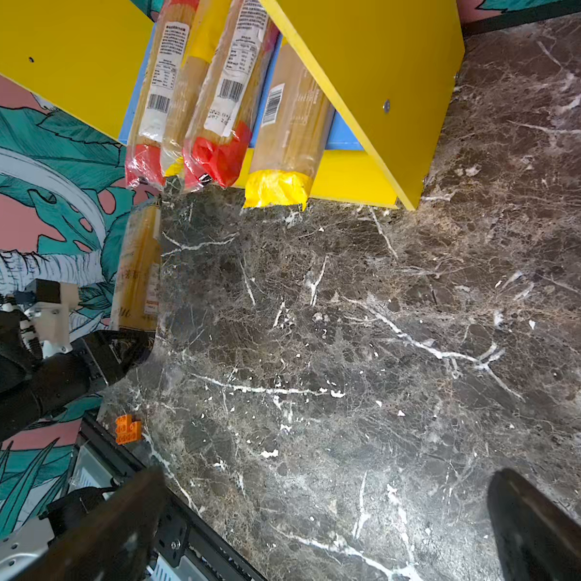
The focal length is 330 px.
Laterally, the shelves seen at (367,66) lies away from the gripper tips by 3.2 centimeters right.
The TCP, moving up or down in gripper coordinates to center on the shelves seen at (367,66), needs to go 12.6 centimeters up.
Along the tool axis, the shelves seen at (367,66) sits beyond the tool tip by 24.2 centimeters.
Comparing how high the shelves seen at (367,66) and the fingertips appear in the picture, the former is higher.
